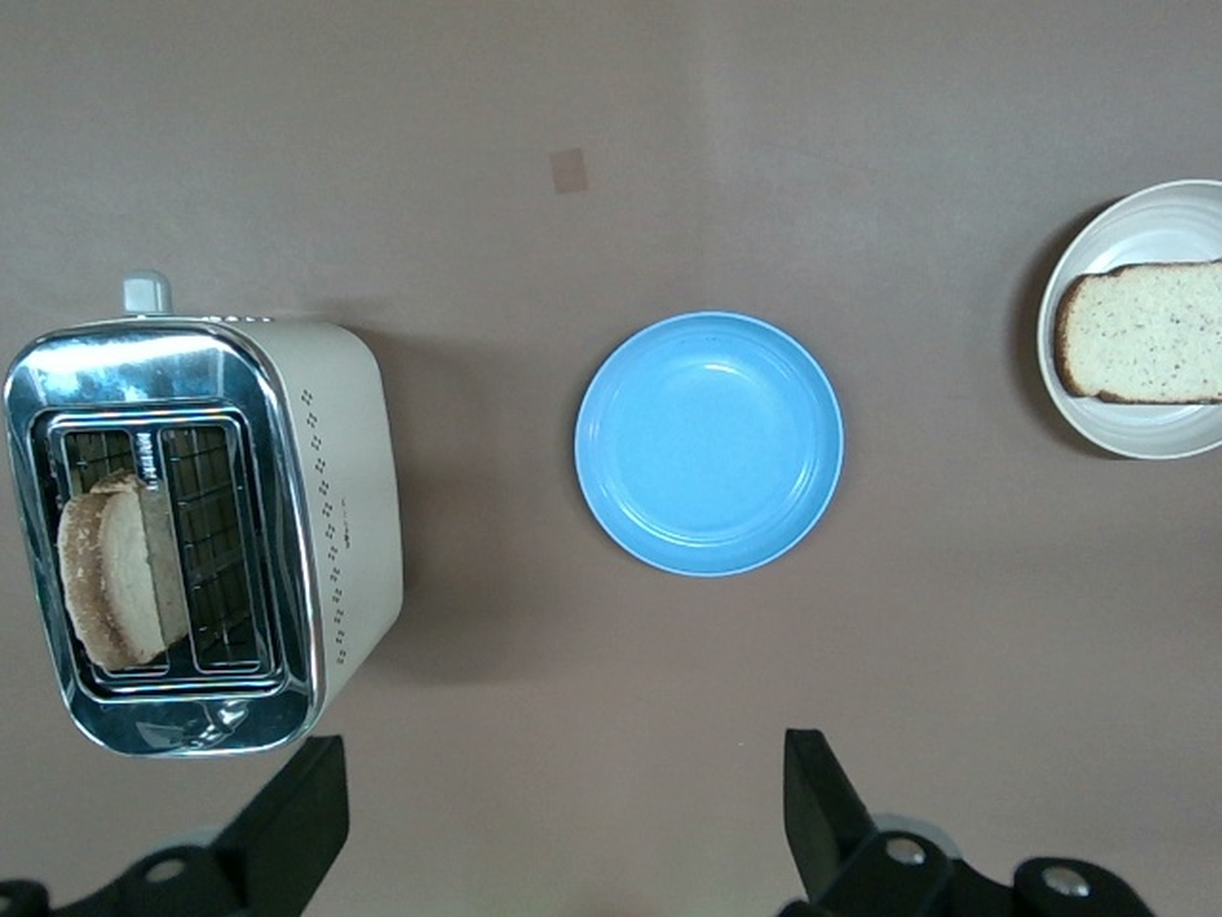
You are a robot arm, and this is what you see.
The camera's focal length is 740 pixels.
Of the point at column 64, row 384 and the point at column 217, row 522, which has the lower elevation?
point at column 217, row 522
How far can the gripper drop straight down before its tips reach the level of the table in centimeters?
41.8
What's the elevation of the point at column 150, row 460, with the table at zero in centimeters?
18.3
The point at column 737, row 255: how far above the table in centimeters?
0.0
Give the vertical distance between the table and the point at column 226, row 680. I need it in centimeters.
17.9
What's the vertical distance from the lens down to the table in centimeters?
56.8
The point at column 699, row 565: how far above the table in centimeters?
1.6
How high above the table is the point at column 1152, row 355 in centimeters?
2.0
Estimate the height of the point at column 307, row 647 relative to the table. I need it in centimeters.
17.8
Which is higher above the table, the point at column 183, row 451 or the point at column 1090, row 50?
point at column 183, row 451
